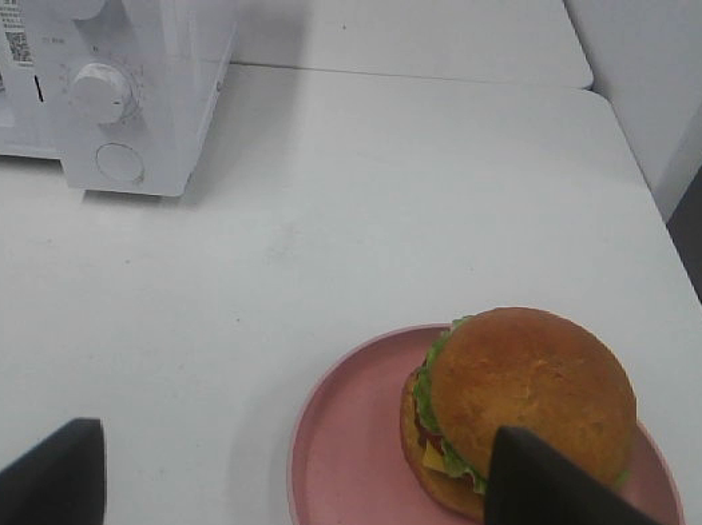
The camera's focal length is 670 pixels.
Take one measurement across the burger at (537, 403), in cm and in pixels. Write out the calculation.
Physical span ≈ 11.9 cm
Edge pixels: (401, 435), (629, 382)
Span in pixels = √((629 - 401)² + (435 - 382)²) = 234 px
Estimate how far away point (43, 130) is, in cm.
49.5
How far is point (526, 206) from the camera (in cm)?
55.4
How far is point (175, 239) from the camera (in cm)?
51.5
